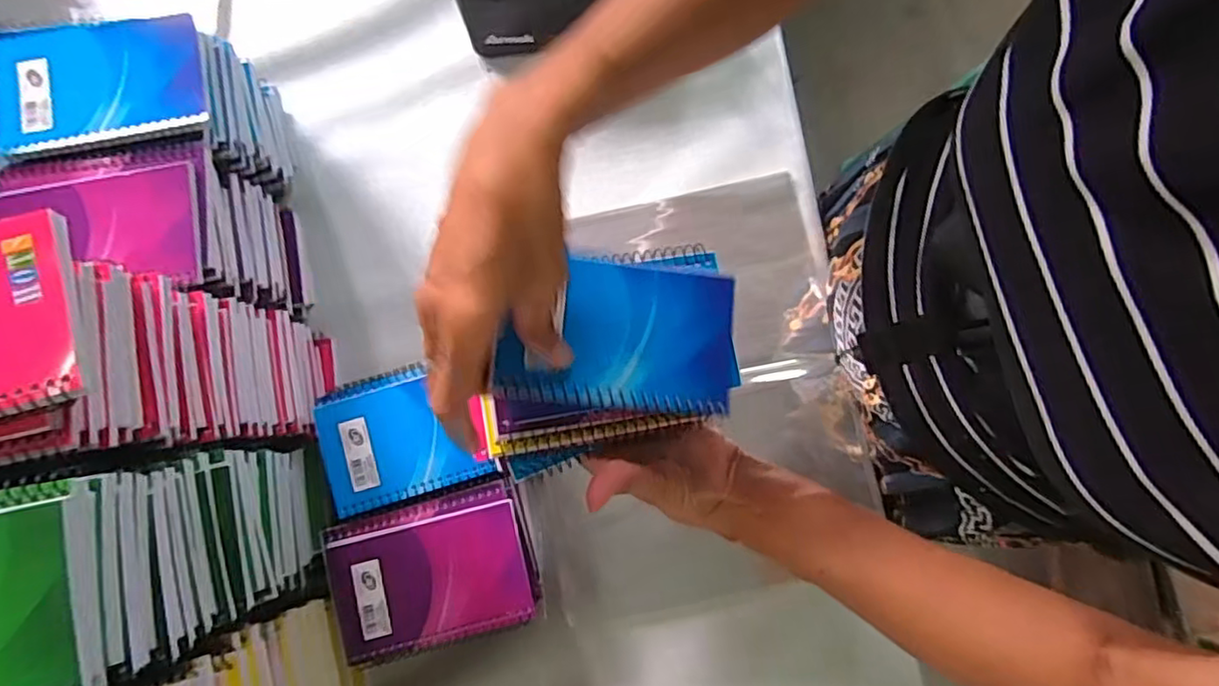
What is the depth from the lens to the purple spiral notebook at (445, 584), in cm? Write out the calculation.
Opposite edges: (331, 600), (530, 545)
Actual span parallel to the image plane ≈ 14.3 cm
Apparent span = √((530 − 331)² + (600 − 545)²) = 206 px
Focal length ≈ 630 px
Depth = focal length × actual span / apparent span = 630 × 14.3 / 206 = 43.7 cm
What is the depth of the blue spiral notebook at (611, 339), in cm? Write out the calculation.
Opposite edges: (494, 350), (741, 378)
Actual span parallel to the image plane ≈ 13.5 cm
Apparent span = √((741 − 494)² + (378 − 350)²) = 249 px
Depth = focal length × actual span / apparent span = 630 × 13.5 / 249 = 34.2 cm
